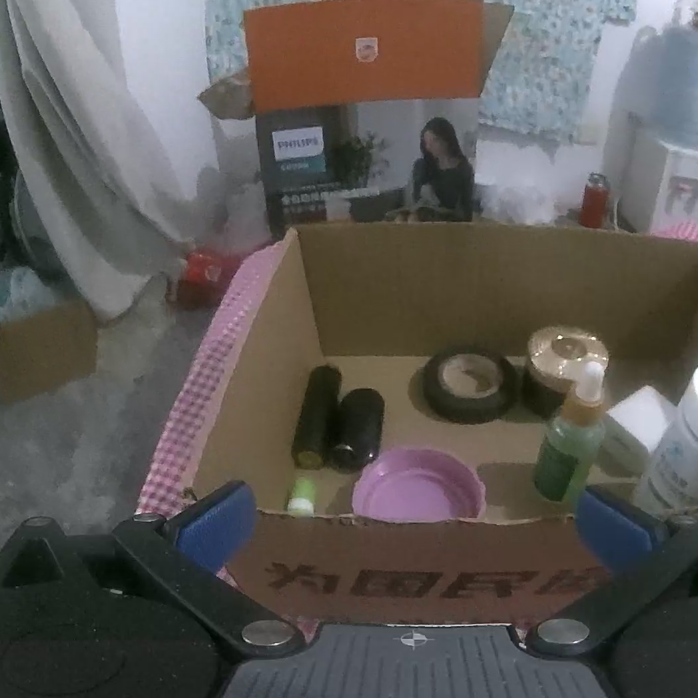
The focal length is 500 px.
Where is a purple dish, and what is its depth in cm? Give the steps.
Position in the image: (418, 485)
Edge pixels: (355, 485), (483, 485)
Size in pixels = 483 - 355 = 128 px
Real size ≈ 7.1 cm
Depth = focal length · real size / size in pixels = 500 · 7.1 / 128 = 27.7 cm
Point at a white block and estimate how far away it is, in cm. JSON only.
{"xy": [641, 425], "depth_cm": 29.2}
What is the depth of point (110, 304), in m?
1.126
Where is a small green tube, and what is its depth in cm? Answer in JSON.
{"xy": [303, 495], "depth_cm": 27.9}
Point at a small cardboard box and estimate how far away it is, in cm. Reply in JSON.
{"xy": [42, 346], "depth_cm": 100.9}
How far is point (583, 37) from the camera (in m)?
1.264
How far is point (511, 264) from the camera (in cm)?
33.0
